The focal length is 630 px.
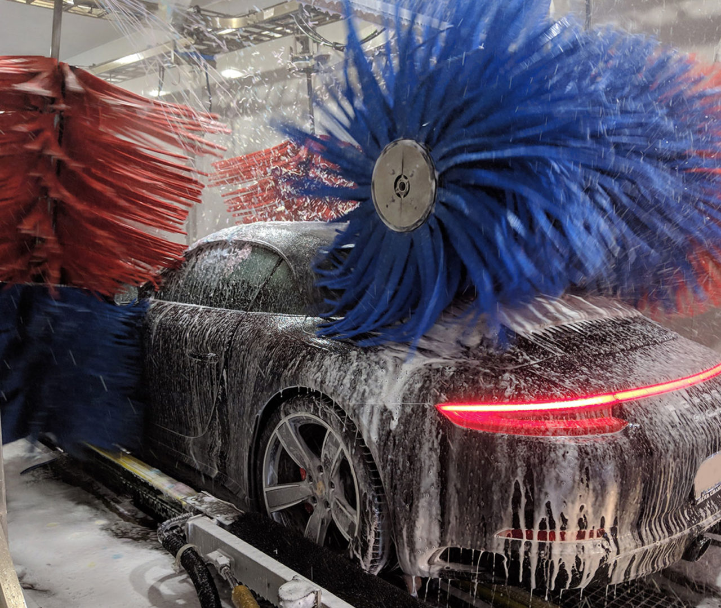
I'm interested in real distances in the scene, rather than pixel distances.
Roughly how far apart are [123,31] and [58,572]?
2298 millimetres

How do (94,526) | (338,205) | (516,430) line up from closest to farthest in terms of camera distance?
(516,430), (338,205), (94,526)

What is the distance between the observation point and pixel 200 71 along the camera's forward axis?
3.81 m

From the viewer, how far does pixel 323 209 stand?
354 centimetres

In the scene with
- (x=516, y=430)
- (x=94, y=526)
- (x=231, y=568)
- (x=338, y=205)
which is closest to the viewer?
(x=516, y=430)

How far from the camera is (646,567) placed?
1.80 meters

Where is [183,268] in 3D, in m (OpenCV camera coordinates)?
(-0.93, -0.19, 3.29)

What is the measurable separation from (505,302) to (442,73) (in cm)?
73

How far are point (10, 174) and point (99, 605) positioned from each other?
176 cm

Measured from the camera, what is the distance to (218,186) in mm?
5727

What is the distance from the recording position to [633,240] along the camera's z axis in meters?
2.16

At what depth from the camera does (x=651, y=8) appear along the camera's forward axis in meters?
4.64

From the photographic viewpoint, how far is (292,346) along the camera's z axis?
2.35 meters

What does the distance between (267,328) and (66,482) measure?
182cm

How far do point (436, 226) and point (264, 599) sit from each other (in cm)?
143

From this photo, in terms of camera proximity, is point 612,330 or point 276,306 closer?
point 612,330

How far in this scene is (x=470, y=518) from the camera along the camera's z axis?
1.77m

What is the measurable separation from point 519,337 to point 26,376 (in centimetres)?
216

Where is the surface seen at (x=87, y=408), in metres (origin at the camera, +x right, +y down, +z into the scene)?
(-1.27, 0.49, 2.92)

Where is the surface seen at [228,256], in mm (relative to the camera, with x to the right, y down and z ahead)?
(-643, -231, 3061)

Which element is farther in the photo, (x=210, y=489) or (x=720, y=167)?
(x=210, y=489)

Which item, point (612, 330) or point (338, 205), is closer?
point (612, 330)

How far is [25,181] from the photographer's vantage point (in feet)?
8.76
